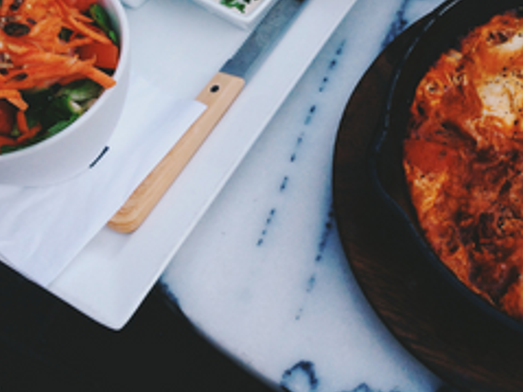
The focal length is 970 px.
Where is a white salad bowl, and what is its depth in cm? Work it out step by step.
Position in the image: (73, 136)
Endpoints: (14, 182), (123, 7)
Size in the image = √((123 − 14)² + (182 − 7)²) = 206 px
Physical size ≈ 9.8 cm
Distance = focal length × physical size / size in the image = 970 × 9.8 / 206 = 46.1 cm
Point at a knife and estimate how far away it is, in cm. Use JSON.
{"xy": [217, 101], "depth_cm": 49.0}
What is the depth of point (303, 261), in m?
0.472
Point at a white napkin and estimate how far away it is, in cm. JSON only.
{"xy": [64, 204], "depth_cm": 46.7}
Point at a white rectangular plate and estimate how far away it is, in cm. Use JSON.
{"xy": [189, 66], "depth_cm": 52.7}
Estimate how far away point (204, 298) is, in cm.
46.5
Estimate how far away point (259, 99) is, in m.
0.498
